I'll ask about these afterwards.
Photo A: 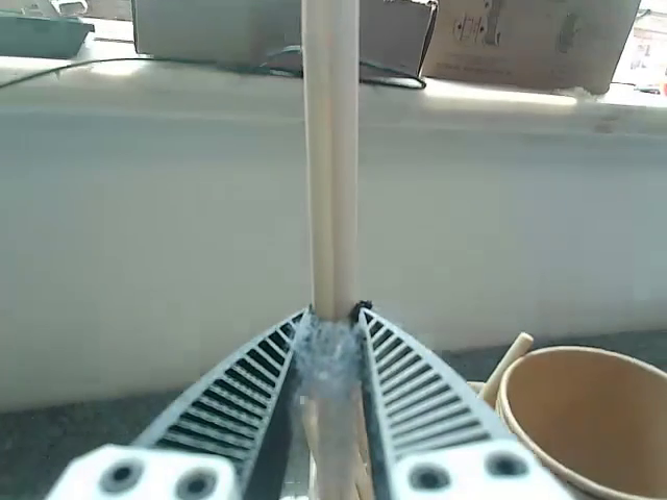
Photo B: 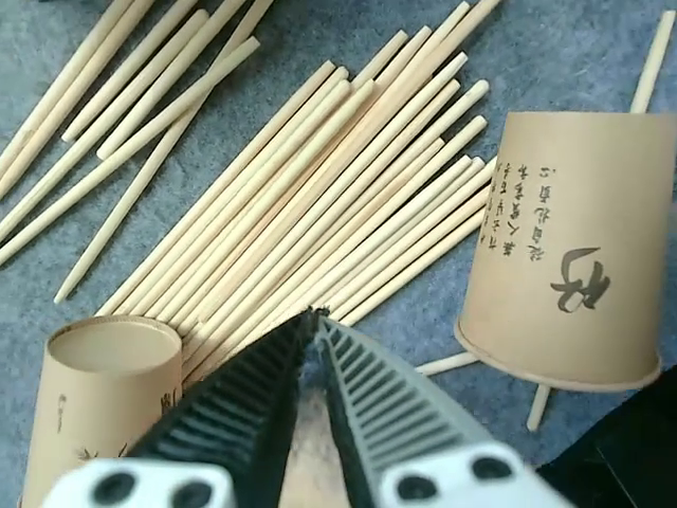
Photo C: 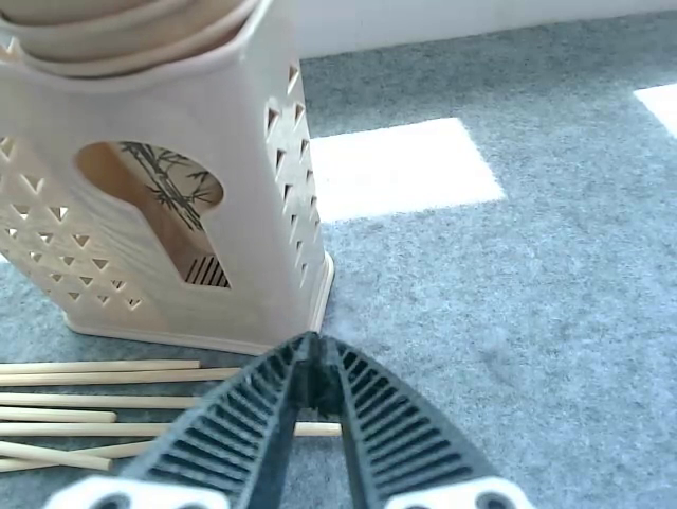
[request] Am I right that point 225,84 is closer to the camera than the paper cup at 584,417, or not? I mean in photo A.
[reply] no
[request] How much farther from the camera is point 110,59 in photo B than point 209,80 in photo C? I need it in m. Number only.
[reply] 0.080
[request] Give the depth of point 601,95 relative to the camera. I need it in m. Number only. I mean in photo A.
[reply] 0.420
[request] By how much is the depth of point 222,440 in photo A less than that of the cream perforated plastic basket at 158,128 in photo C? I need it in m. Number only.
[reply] 0.044
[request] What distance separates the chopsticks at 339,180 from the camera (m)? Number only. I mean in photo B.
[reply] 0.206
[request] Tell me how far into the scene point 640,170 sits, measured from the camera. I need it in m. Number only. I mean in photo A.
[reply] 0.463
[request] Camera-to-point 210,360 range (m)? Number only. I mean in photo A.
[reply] 0.415
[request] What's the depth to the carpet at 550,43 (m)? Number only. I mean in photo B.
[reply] 0.186
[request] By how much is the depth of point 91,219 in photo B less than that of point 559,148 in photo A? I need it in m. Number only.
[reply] 0.194
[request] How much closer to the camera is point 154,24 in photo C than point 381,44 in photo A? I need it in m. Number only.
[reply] 0.182
